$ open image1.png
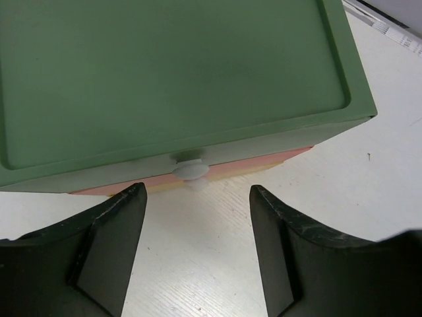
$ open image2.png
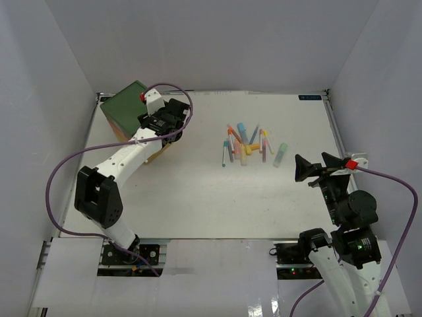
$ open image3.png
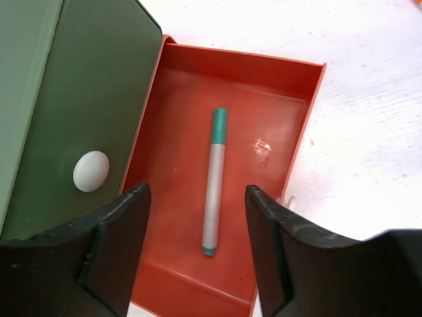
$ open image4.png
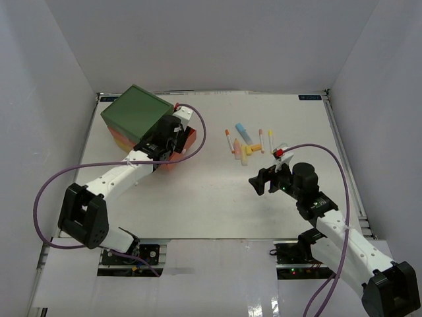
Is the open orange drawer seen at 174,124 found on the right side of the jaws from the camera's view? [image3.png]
No.
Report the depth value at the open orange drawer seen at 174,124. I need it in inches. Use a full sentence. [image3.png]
The estimated depth of the open orange drawer seen at 174,124 from the camera is 9.3 inches.
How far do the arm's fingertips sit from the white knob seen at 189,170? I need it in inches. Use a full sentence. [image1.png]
The distance from the fingertips to the white knob seen at 189,170 is 0.5 inches.
